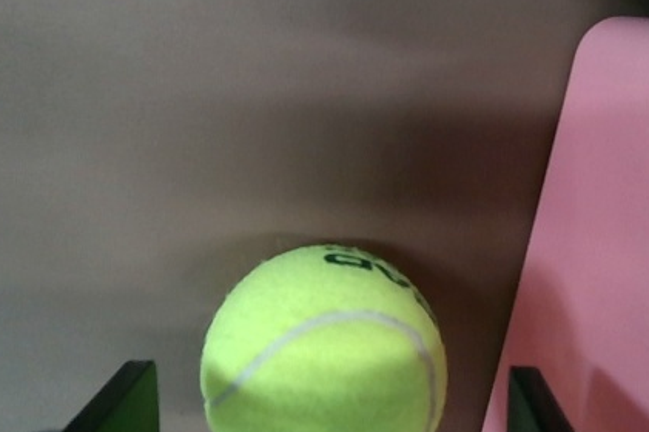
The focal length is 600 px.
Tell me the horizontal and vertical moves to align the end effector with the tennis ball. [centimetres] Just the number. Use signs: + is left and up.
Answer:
[0.1, 1.4]
